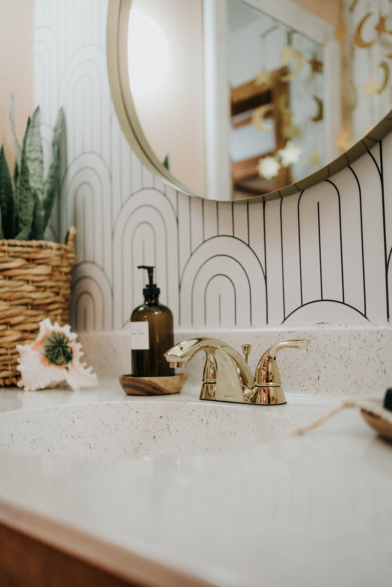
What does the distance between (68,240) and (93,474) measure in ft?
2.59

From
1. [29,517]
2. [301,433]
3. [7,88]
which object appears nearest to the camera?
[29,517]

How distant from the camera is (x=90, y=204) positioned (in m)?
1.12

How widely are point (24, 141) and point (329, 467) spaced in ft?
3.07

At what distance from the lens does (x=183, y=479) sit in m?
0.33

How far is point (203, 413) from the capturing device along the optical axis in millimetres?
667

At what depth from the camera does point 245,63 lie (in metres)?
0.78

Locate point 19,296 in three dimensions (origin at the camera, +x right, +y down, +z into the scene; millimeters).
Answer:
(-353, 6, 906)

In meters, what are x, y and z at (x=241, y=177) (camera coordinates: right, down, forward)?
(0.08, -0.20, 0.79)

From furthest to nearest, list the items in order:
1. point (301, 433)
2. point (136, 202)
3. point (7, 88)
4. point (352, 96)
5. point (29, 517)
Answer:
point (7, 88) → point (136, 202) → point (352, 96) → point (301, 433) → point (29, 517)

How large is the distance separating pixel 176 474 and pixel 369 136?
0.53 metres

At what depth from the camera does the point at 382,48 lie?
2.07ft

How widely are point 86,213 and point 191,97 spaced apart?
406mm

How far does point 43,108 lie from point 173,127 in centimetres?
54

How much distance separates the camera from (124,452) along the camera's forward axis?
67 cm

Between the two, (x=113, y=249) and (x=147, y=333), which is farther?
(x=113, y=249)

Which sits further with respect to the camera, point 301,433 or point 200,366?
point 200,366

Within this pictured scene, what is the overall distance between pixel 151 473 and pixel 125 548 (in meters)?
0.12

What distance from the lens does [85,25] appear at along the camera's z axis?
1150mm

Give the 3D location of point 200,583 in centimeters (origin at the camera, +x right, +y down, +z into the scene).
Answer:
(0, 13, 20)

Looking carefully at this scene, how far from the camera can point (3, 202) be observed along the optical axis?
3.24 ft

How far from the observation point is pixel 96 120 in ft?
3.66

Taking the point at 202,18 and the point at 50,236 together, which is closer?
the point at 202,18
